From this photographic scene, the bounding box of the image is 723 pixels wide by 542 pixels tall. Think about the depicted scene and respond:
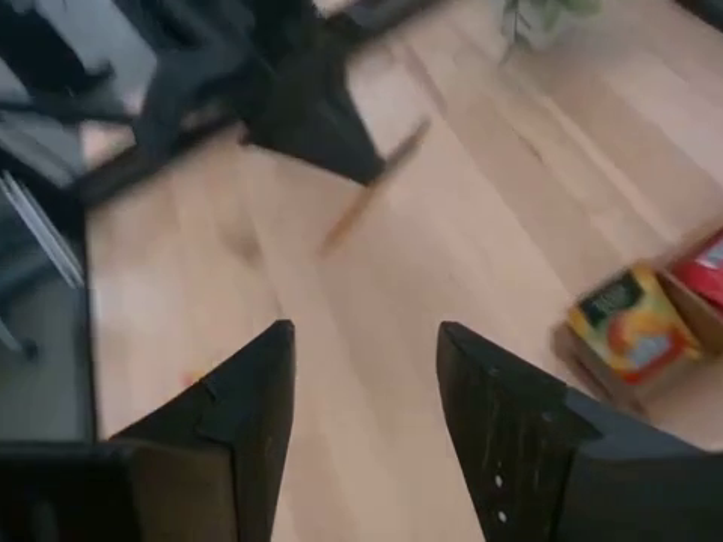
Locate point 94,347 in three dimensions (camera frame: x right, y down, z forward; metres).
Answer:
(-0.315, 0.090, 0.554)

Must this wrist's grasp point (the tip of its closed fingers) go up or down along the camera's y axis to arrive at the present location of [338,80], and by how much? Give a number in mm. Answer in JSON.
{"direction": "up", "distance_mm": 128}

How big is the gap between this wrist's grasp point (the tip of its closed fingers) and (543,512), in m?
0.049

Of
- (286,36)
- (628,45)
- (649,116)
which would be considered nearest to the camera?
(286,36)

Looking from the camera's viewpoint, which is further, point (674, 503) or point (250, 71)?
point (250, 71)

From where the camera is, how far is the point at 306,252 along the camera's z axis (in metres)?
0.509

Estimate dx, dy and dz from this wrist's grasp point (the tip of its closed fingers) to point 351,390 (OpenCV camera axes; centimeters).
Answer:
(-1.2, 8.7, 32.0)

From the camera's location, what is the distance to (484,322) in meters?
0.419

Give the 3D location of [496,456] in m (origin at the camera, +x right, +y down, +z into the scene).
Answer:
(0.022, 0.031, 0.082)

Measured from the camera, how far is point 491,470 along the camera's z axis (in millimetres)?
84

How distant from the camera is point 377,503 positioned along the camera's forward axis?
1.255 ft

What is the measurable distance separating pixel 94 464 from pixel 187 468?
0.015 meters

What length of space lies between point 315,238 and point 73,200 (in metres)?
0.375

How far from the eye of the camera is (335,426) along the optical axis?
42.0cm

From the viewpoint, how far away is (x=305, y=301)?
0.484 metres

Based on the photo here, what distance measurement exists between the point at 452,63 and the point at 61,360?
5.746ft

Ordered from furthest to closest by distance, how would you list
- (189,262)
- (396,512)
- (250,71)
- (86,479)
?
(189,262) → (396,512) → (250,71) → (86,479)

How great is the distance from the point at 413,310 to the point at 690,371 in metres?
0.204

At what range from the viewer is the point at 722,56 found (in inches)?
17.68

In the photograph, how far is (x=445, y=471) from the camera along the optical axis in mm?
378

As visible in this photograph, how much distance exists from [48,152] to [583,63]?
2.210 ft

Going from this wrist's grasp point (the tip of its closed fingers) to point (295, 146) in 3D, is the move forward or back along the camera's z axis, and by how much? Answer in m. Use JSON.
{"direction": "forward", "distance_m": 0.173}

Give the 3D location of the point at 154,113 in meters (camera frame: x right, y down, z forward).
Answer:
(-0.098, -0.074, 0.223)

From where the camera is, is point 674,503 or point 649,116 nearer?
point 674,503

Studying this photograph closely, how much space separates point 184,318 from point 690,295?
17.83 inches

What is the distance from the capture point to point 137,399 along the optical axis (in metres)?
0.499

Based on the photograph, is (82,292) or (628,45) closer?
(628,45)
